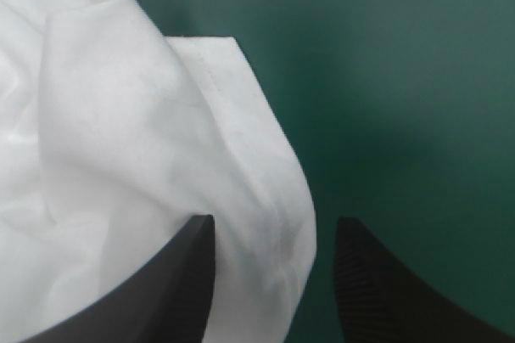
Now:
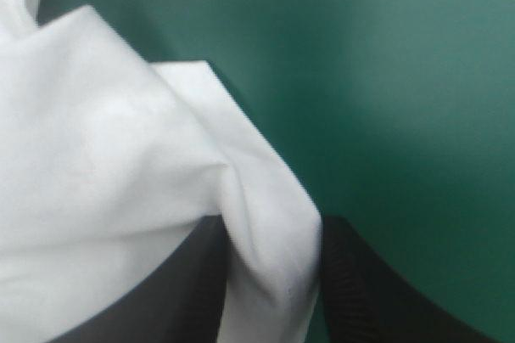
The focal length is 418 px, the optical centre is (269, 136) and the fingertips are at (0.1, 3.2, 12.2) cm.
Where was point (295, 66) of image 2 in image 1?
[301, 49]
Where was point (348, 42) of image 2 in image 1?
[343, 34]
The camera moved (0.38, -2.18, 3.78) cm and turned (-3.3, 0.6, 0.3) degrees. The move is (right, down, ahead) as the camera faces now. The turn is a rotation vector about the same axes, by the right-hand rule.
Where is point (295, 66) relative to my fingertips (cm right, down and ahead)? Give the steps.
Same point in image 1: (301, 49)
Lens distortion: small
Corrected for the turn = (301, 49) rotated by (3.3, -0.6, -0.3) degrees = (296, 23)
Parallax in y = 23 - 66 = -43 px
Pixels from centre = 23 - 136 = -113 px
Depth = (focal length * move down - pixels from centre * move ahead) / parallax = (418 * (-2.18) - (-113) * 3.78) / (-43) = (-911.24 - (-427.14)) / (-43) = -484.1 / (-43) = 11.3 cm
Right of the camera = (x - centre x) * depth / focal length = (295 - 269) * 11.3 / 418 = 0.7 cm
Down from the camera = (y - centre y) * depth / focal length = (66 - 136) * 11.3 / 418 = -1.9 cm
From the fingertips = (right, down, depth) - fingertips = (0.7, -1.9, 11.3) - (0.1, 3.2, 12.2) = (0.6, -5.1, -0.9) cm
Is that point where the fingertips would close? no
